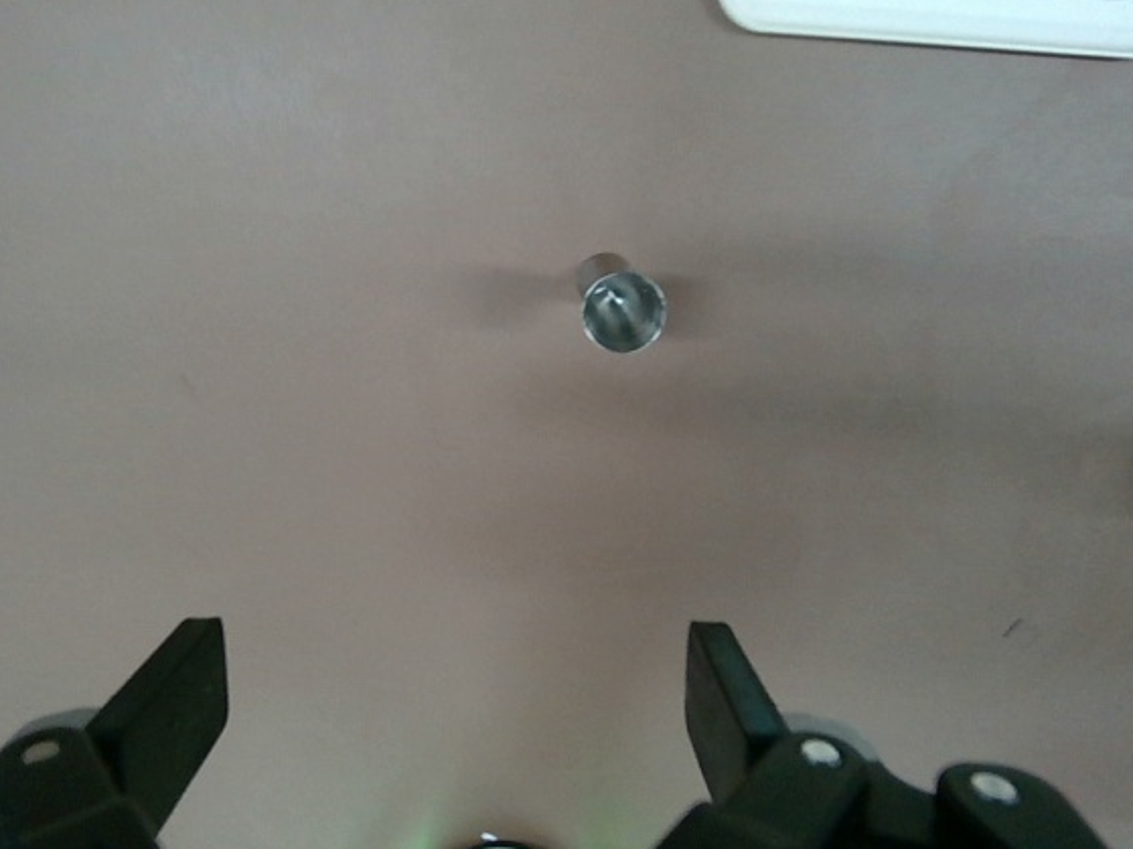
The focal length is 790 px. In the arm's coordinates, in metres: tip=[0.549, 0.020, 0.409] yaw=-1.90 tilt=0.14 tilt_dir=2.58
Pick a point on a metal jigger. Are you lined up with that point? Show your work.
Metal jigger: pixel (627, 311)
Spot straight below the gripper: (508, 331)
Error right in the picture: about 0.071 m
Error up in the picture: about 0.031 m
Picture right, in the arm's axes = (cos(yaw), sin(yaw)) = (cos(-1.90), sin(-1.90)) = (-0.323, -0.946)
Picture up, in the arm's axes = (-sin(yaw), cos(yaw)) = (0.946, -0.323)
Move = error right * picture right + error up * picture up = 0.071 * (-0.323, -0.946) + 0.031 * (0.946, -0.323) = (0.006, -0.077) m
Target = tip + move = (0.549, 0.020) + (0.006, -0.077) = (0.555, -0.057) m
Length of the move = sqrt(0.006^2 + (-0.077)^2) = 0.077 m
Lined up (within 0.02 m)? 0.077 >= 0.02, so no
